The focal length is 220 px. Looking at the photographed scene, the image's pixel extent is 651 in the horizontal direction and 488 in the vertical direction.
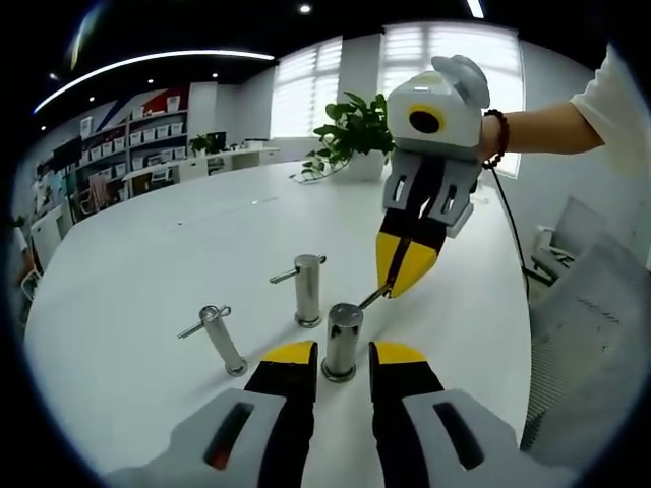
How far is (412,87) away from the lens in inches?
4.36

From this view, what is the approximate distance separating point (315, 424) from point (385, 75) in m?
3.063

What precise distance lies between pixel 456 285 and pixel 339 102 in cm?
315.0

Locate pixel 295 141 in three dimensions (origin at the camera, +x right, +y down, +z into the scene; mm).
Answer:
(-783, -1855, 3397)

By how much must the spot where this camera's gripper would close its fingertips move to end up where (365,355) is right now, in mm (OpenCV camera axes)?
(17, 30, 45)

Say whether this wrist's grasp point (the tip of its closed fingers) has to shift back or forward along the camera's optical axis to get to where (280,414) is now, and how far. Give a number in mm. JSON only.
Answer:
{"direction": "back", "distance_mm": 67}

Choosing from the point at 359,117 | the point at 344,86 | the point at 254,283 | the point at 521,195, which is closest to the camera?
the point at 254,283

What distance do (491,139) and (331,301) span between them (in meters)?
0.231

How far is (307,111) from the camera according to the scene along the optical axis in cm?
306.4

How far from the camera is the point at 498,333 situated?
174mm

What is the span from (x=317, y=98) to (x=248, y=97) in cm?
232.3

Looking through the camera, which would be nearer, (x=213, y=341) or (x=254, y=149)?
(x=213, y=341)

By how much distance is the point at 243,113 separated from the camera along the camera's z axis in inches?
161.63

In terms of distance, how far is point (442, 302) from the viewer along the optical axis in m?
0.222

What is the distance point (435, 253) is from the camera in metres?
0.145

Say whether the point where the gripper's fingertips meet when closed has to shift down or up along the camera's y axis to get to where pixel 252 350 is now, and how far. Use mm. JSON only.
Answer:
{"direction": "down", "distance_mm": 26}

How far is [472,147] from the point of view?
12.5cm

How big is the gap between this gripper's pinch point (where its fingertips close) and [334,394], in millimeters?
48

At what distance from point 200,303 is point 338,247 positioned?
0.204 meters

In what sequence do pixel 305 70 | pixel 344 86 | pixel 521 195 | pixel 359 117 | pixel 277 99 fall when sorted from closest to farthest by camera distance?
pixel 359 117, pixel 521 195, pixel 344 86, pixel 305 70, pixel 277 99

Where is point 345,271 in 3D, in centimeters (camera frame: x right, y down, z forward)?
(0.6, 3.0, 26.5)

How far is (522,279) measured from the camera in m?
0.268

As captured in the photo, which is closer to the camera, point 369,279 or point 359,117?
point 369,279

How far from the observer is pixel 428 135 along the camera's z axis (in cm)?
13.4

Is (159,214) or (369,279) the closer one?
(369,279)

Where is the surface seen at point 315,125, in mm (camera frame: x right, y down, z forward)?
(-395, -1978, 3077)

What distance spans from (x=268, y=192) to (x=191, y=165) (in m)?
2.499
